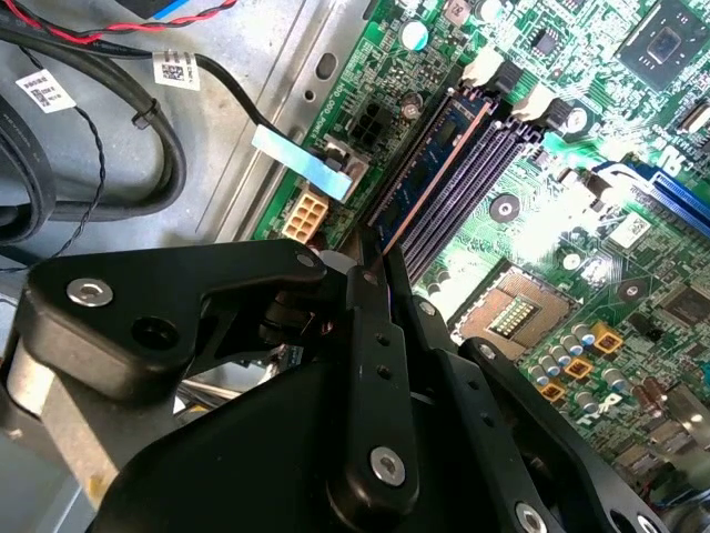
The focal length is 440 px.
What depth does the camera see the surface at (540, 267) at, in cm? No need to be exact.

Somewhere near 19 cm.

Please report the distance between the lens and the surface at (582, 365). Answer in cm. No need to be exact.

The surface at (582, 365) sits about 21 cm away.

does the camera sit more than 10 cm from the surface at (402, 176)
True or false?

true

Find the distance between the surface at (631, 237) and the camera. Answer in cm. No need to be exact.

Roughly 18 cm.

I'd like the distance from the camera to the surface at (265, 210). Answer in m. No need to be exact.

Looks like 0.17 m.

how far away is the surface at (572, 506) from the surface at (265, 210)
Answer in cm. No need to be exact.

Around 14 cm, point to point.

